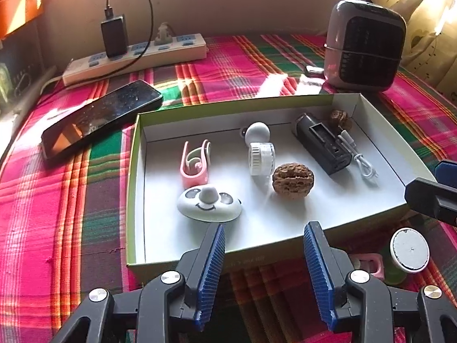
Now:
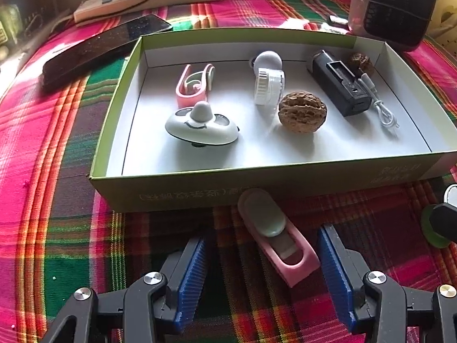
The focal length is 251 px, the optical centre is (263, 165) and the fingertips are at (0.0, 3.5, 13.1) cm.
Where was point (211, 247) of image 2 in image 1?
[233, 305]
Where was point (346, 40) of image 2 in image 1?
[325, 99]
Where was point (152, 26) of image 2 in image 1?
[143, 95]
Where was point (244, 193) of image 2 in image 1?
[255, 262]
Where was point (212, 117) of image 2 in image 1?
[218, 197]
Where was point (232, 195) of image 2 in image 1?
[245, 264]
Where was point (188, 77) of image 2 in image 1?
[188, 155]
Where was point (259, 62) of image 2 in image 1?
[250, 135]
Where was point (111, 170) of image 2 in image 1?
[137, 251]
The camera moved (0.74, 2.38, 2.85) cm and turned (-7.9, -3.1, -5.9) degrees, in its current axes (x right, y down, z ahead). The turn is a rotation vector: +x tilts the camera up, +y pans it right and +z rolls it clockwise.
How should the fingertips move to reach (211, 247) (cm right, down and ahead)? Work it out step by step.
Match in image 1: (233, 305)
Lens distortion: too large to triangulate
Depth by eye ≈ 12.0 cm
Right of the camera ≈ -2.6 cm
Down from the camera ≈ 4.1 cm
Offset = (right, down, depth) − fingertips = (-2.6, 4.1, 12.0) − (0.0, 3.5, 13.1) = (-2.6, 0.6, -1.1) cm
Between the fingers? maybe
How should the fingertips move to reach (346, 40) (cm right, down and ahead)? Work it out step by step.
Match in image 1: (325, 99)
Lens distortion: too large to triangulate
Depth by eye ≈ 21.3 cm
Right of the camera ≈ 8.1 cm
Down from the camera ≈ -12.2 cm
Offset = (right, down, depth) − fingertips = (8.1, -12.2, 21.3) − (0.0, 3.5, 13.1) = (8.1, -15.7, 8.2) cm
Between the fingers? no
